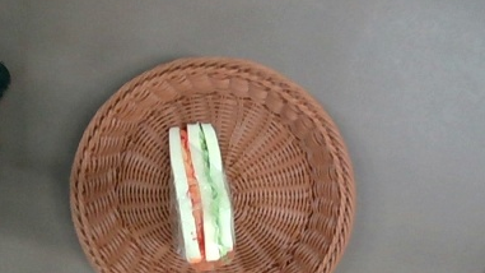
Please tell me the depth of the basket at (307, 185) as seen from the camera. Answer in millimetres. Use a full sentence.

The estimated depth of the basket at (307, 185) from the camera is 549 millimetres.

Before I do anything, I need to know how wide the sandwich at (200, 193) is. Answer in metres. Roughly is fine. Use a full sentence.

Side to side, the width of the sandwich at (200, 193) is about 0.05 metres.

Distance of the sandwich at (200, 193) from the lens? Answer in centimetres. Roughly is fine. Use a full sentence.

The estimated depth of the sandwich at (200, 193) from the camera is 47 centimetres.

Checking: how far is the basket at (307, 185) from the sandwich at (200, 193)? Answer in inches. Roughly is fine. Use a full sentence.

distance from the basket at (307, 185) to the sandwich at (200, 193) is roughly 5 inches

